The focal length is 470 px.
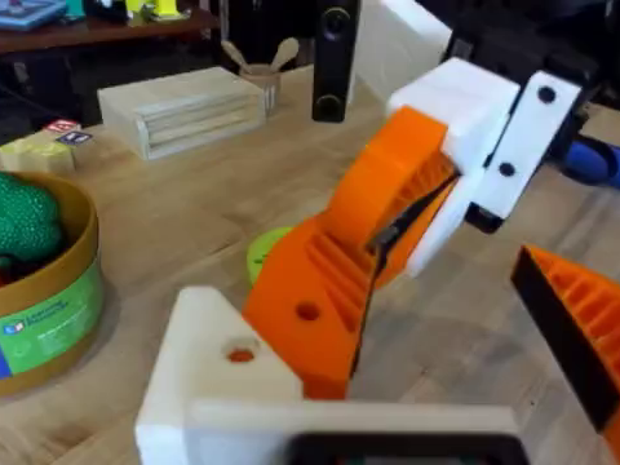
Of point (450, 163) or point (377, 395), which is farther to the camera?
point (377, 395)

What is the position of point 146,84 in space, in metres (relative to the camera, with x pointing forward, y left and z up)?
(0.626, 0.218, 0.197)

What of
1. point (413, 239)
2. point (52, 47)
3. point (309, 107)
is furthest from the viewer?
point (52, 47)

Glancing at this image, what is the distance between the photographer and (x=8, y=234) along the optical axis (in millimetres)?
310

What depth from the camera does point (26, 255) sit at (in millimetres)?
321

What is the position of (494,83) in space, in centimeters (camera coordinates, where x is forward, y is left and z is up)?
(18.6, -7.2, 5.8)

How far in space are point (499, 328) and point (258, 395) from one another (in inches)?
13.39

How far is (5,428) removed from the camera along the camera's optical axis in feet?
0.949

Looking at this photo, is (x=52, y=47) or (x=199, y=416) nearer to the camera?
(x=199, y=416)

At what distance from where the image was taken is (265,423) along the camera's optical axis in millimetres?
87

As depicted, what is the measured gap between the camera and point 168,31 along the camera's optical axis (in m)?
1.449

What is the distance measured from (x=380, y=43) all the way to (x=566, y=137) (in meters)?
0.126

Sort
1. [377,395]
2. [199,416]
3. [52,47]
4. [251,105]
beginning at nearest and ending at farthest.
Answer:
[199,416]
[377,395]
[251,105]
[52,47]

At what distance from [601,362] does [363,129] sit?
0.591 m

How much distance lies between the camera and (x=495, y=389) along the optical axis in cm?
34.2

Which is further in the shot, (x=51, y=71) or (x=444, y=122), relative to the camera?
(x=51, y=71)

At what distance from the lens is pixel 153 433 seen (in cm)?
9.0

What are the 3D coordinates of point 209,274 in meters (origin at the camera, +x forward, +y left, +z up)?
(0.416, 0.089, -0.037)

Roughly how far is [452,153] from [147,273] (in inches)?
12.46

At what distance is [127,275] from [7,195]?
0.121 meters

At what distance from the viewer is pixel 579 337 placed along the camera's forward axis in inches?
5.31

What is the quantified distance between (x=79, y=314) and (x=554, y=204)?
0.510 metres

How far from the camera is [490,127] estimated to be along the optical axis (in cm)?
18.7
